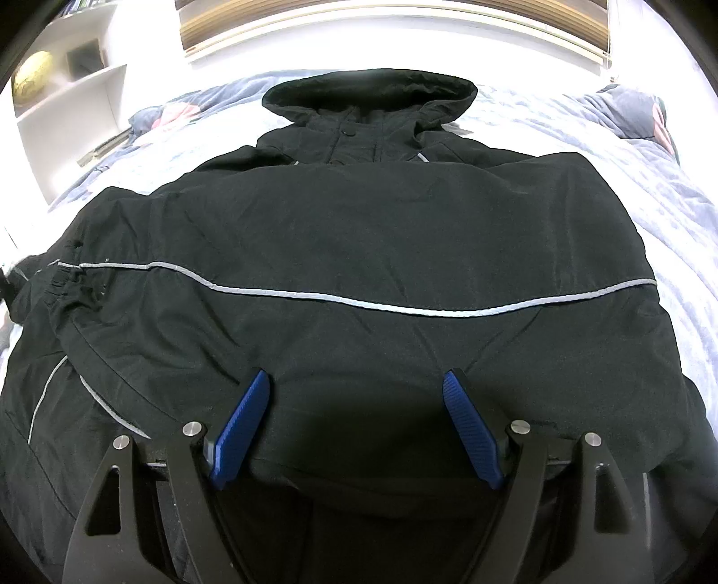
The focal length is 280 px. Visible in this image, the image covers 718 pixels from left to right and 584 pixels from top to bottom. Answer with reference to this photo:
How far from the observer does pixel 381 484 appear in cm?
8.4

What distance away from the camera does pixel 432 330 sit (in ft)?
0.39

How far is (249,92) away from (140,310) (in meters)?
0.80

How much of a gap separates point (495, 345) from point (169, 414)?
6.04 inches

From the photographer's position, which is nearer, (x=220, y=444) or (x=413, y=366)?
(x=220, y=444)

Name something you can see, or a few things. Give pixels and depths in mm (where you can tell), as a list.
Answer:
- wooden slatted board (395, 3)
- black hooded jacket (359, 215): 148 mm
- white shelf (67, 112)

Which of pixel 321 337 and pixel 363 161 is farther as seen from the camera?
pixel 363 161

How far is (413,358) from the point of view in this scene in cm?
11.2

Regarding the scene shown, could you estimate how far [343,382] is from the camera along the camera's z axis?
0.11 metres

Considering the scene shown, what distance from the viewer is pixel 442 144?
226 millimetres

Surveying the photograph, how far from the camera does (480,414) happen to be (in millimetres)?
74

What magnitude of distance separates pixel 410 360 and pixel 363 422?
32 millimetres

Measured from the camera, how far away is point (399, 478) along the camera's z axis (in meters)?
0.09

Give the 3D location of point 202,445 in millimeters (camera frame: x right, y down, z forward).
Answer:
(-45, 42, 62)

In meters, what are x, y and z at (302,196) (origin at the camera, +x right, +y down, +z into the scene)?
(-0.035, -0.063, 0.160)

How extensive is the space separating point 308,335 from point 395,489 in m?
0.07

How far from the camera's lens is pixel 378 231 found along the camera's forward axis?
14.3cm

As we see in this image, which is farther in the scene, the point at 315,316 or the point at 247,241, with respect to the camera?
the point at 247,241
